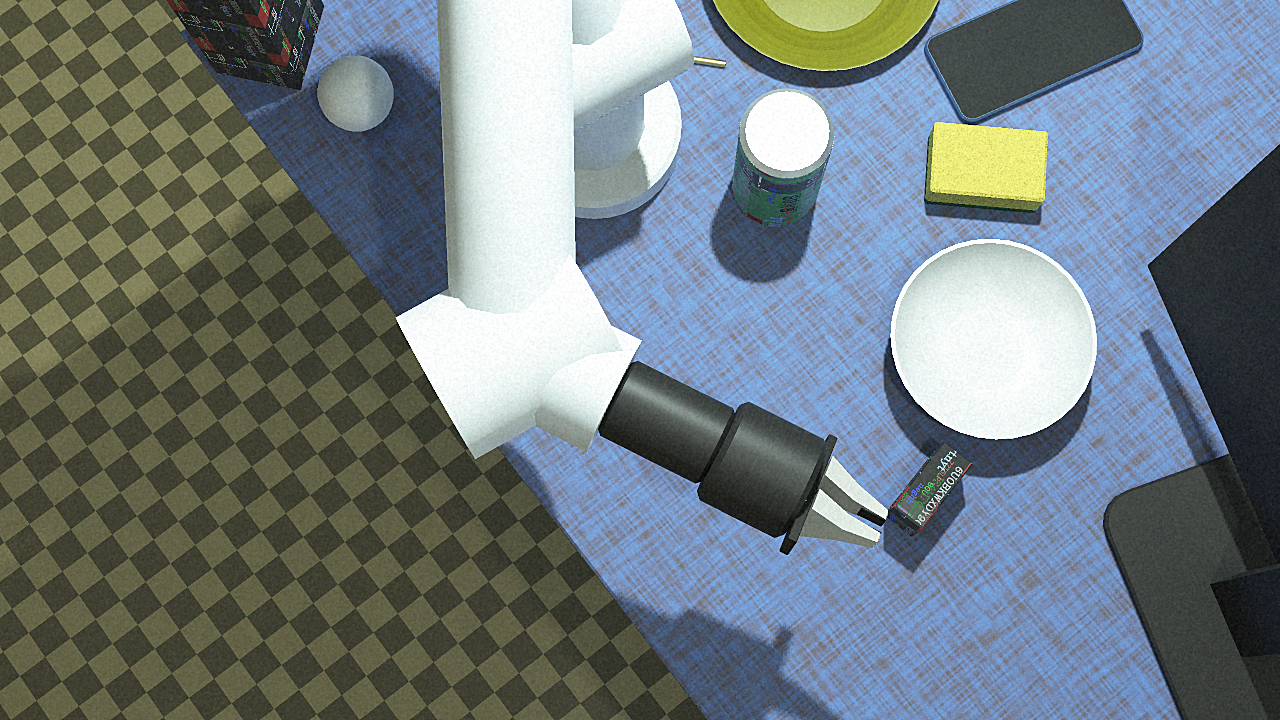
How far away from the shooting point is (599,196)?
120.3 centimetres

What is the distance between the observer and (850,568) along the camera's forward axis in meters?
1.177

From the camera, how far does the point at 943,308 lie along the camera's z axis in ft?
3.974

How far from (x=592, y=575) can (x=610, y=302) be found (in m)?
0.941

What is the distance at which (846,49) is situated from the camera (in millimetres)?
1248

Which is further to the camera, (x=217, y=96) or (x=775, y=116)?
(x=217, y=96)

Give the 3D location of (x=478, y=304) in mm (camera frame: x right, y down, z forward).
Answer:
(-96, -33, 959)

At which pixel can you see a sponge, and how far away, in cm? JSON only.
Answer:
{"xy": [986, 167], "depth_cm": 120.8}

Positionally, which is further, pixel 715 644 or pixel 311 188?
pixel 311 188

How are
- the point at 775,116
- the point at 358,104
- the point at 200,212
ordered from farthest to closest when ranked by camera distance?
the point at 200,212
the point at 358,104
the point at 775,116

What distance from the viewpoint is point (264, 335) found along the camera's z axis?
2178 millimetres

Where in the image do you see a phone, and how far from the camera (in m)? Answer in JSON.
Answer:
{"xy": [1027, 51], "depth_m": 1.252}

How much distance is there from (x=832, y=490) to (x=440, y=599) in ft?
3.901

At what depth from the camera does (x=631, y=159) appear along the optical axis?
120.9cm

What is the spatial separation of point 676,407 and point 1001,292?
35.1cm

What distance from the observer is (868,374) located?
3.962 feet

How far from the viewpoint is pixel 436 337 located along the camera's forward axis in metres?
0.956

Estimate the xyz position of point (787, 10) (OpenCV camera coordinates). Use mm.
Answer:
(115, -274, 1266)

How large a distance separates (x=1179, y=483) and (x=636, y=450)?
43.9cm
